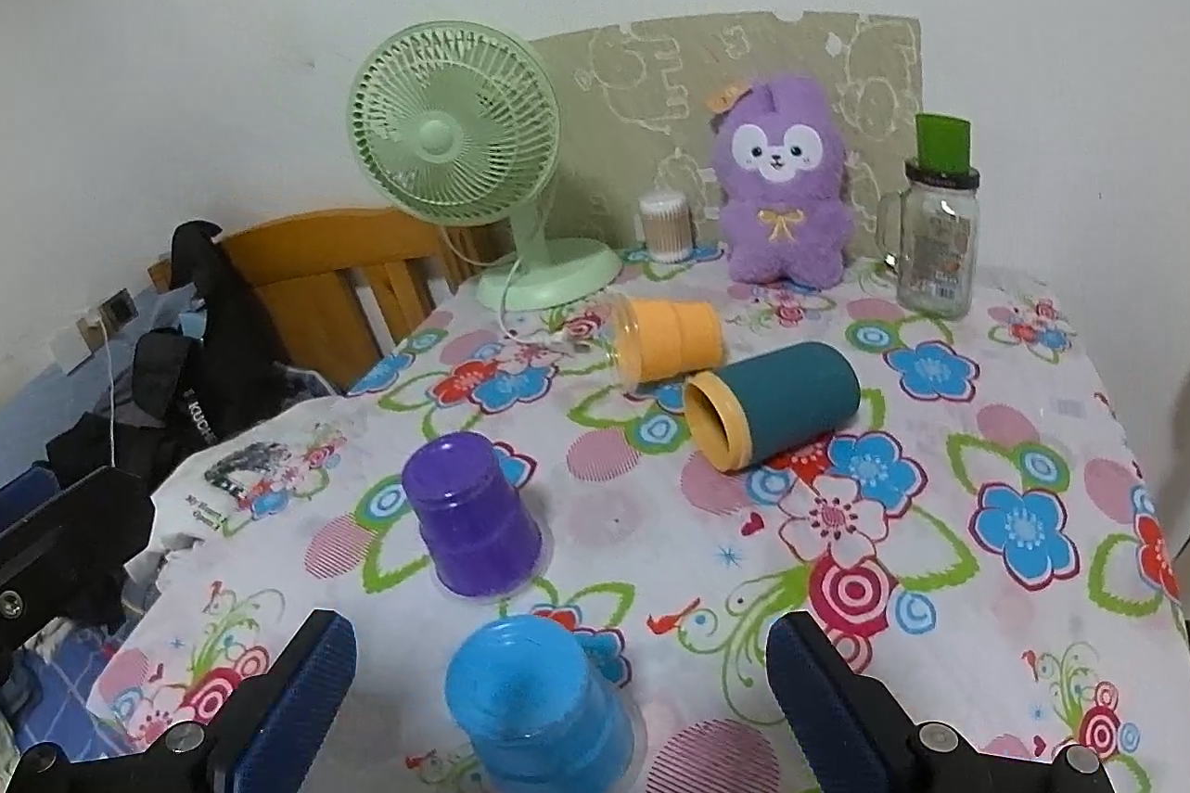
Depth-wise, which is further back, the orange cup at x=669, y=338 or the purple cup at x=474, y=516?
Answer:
Farther: the orange cup
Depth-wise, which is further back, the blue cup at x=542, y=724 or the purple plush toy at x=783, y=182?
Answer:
Farther: the purple plush toy
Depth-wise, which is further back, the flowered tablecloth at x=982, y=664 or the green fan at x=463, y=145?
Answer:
Farther: the green fan
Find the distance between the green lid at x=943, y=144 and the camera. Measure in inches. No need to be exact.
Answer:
It's roughly 13 inches from the lens.
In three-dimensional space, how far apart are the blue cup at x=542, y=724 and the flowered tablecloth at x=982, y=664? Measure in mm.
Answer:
About 217 millimetres.
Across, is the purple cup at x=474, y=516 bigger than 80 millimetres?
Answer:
No
